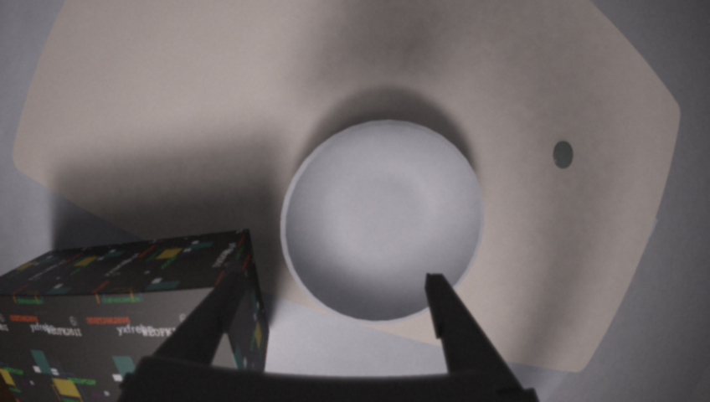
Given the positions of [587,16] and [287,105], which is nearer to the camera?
[287,105]

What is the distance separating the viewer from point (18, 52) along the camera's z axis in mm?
166

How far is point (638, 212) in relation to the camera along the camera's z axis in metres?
0.286

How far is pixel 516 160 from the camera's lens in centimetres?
24.8

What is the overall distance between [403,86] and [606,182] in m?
0.225

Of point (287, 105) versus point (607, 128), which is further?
point (607, 128)

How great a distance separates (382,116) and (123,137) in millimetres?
184

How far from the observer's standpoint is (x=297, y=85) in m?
0.214

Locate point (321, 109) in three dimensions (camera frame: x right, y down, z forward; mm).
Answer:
(-22, -61, 219)

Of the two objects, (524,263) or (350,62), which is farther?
(524,263)

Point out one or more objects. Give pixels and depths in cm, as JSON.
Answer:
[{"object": "coin", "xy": [563, 154], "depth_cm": 25.3}, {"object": "bowl", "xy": [381, 220], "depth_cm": 23.3}, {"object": "box", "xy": [119, 312], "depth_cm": 12.2}]

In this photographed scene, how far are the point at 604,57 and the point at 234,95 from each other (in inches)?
13.12

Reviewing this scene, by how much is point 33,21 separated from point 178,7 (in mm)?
150

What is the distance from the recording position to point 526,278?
0.879 ft

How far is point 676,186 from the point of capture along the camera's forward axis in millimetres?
1282

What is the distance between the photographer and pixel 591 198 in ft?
0.881

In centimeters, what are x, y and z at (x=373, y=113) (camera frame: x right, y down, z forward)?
(1.3, -5.9, 22.5)

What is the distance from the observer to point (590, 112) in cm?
25.4
